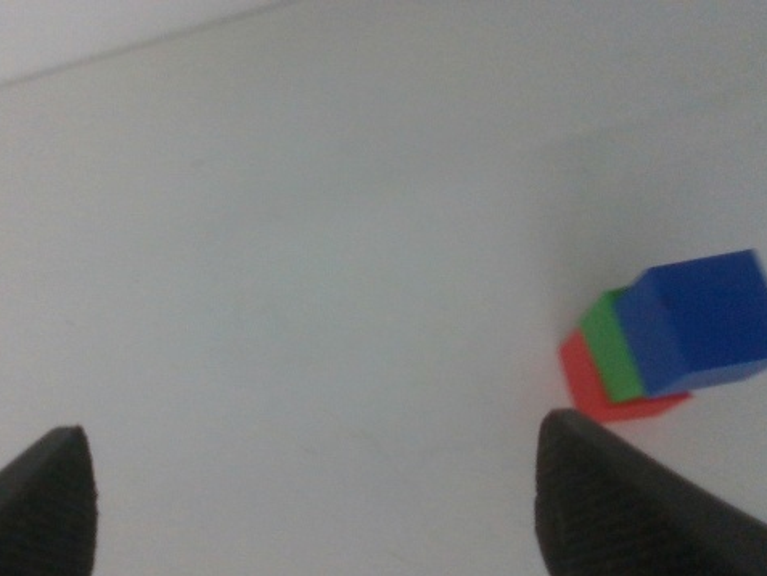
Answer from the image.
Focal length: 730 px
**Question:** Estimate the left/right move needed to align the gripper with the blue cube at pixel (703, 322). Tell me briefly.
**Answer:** Roughly 177mm to the right.

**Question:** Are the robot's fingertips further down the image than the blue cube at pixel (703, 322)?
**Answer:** Yes.

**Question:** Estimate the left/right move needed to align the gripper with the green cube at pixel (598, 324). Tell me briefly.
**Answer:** Roughly 162mm to the right.

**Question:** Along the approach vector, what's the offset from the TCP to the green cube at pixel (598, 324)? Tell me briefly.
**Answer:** 267mm.

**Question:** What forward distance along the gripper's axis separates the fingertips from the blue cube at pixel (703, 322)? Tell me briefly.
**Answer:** Still 199mm.

